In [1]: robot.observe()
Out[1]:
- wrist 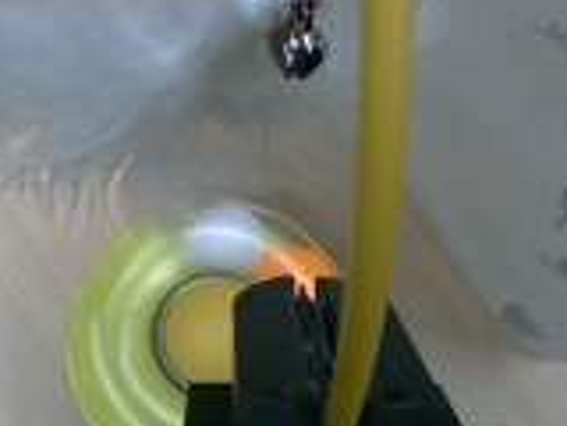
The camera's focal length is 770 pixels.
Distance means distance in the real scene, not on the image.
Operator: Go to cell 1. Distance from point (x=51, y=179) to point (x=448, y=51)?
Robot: 5.9 inches.
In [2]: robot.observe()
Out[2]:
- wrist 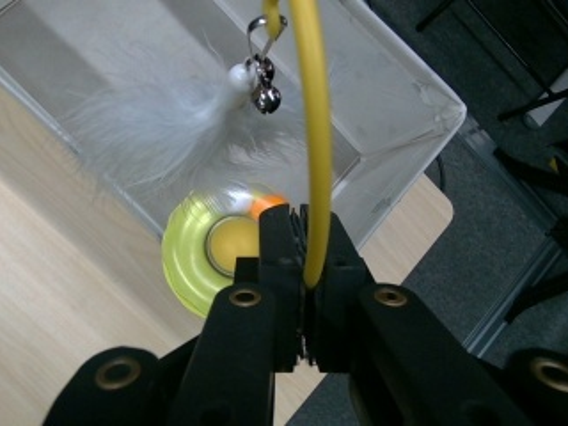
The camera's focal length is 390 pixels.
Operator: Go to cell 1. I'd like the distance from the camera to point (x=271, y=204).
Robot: 11.7 inches.
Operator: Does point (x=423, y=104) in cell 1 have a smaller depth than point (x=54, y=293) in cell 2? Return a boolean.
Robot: True
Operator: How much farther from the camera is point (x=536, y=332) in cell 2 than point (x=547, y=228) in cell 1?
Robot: 43.6 inches.
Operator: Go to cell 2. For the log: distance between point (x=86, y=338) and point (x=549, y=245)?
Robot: 58.0 inches.
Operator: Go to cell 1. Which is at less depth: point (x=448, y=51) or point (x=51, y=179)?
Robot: Point (x=448, y=51).
